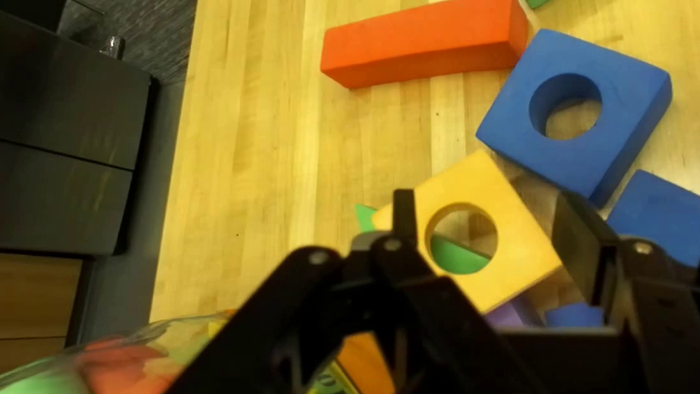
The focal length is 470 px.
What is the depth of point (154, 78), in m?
2.45
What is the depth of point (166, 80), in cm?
246.5
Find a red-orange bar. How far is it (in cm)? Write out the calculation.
Location: (416, 41)
Edge pixels: (320, 64), (529, 24)
Apparent size = √((529 − 320)² + (64 − 24)²) = 213 px
Real size ≈ 15.6 cm
Depth = focal length × real size ÷ apparent size = 470 × 15.6 ÷ 213 = 34.4 cm
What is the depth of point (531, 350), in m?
0.09
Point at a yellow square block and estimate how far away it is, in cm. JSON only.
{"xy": [513, 228], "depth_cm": 23.5}
